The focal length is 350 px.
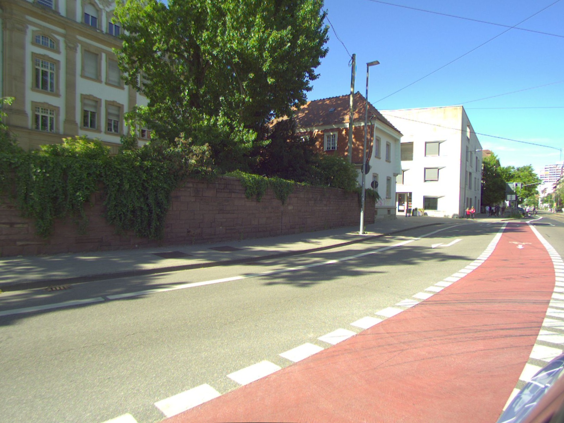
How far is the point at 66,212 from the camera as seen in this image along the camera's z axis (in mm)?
9166

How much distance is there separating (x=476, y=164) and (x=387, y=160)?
1303 inches

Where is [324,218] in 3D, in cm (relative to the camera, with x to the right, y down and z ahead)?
(233, 37, 1979)

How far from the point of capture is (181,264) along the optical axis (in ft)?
28.2

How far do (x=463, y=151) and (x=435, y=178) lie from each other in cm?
449

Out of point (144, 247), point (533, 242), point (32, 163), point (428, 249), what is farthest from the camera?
point (533, 242)

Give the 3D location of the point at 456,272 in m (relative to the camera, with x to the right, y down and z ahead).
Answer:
(4.11, 1.38, 8.61)

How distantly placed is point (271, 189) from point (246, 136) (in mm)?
2566

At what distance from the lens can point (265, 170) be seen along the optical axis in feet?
64.2

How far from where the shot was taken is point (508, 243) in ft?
50.0

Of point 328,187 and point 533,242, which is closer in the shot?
point 533,242

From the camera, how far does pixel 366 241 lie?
15.7 meters

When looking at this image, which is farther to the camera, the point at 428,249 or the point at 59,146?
the point at 428,249

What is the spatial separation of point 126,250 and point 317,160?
13.4 m

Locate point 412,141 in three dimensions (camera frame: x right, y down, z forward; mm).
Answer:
(17863, -9233, 49287)

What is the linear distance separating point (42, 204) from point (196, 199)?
15.4ft

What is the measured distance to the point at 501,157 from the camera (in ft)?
239

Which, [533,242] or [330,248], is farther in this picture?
[533,242]

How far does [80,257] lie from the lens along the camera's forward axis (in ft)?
28.4

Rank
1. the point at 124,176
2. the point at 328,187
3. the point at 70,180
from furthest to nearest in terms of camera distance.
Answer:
1. the point at 328,187
2. the point at 124,176
3. the point at 70,180

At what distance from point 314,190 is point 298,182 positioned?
174 cm

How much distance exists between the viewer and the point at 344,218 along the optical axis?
72.8 ft

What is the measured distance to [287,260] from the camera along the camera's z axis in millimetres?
10196
